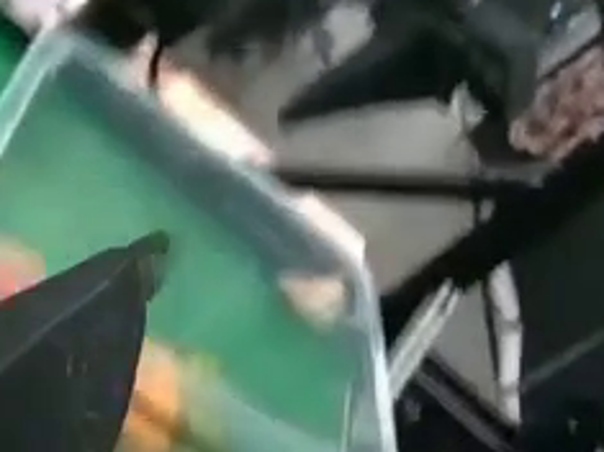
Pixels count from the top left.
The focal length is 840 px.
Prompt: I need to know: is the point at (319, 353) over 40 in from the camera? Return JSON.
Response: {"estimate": false}

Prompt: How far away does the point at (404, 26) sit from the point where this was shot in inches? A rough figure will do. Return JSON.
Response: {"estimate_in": 15}

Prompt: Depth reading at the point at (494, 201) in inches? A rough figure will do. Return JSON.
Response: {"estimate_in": 28}

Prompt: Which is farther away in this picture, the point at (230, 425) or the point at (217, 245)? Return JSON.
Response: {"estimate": "point at (217, 245)"}

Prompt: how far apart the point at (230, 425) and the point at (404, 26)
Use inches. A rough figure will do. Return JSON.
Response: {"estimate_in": 8}

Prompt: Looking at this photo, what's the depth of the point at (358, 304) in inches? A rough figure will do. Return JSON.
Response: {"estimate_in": 21}

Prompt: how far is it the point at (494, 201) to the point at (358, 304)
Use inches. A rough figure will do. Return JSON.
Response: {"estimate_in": 9}

